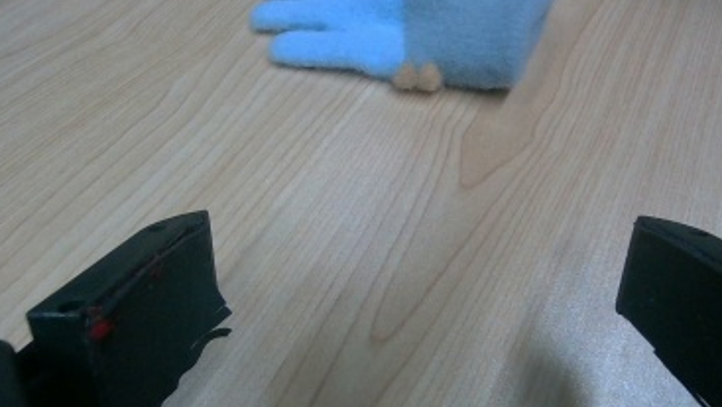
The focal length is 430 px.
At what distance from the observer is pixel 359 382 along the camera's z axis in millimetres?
109

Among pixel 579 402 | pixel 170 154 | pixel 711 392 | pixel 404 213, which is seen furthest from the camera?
pixel 170 154

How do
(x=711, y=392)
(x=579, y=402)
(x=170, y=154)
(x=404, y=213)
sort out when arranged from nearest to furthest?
(x=711, y=392), (x=579, y=402), (x=404, y=213), (x=170, y=154)

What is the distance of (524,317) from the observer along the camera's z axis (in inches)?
4.51

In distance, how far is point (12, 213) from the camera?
6.03 inches

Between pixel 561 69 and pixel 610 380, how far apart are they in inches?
4.76

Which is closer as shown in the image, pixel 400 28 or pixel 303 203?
pixel 303 203

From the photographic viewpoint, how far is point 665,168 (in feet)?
0.46

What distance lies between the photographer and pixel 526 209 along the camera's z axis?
5.29 inches

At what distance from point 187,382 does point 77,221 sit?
74mm

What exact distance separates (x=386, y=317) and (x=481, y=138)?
7.5 centimetres

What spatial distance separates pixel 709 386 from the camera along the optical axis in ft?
0.22

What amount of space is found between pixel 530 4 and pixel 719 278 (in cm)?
13.1

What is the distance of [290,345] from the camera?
117 mm

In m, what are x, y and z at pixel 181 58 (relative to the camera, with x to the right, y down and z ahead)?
(-0.080, -0.065, 0.196)

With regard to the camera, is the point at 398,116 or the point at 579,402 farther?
the point at 398,116

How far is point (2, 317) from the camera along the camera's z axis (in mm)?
130

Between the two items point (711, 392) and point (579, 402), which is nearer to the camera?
point (711, 392)

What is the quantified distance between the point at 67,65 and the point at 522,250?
0.692 ft

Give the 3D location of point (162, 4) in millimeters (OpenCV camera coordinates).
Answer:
(-101, -101, 223)

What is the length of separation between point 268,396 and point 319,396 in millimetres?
13

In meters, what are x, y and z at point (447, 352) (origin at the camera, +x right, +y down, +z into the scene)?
(0.023, 0.040, 0.111)

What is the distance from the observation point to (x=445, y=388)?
0.11 metres
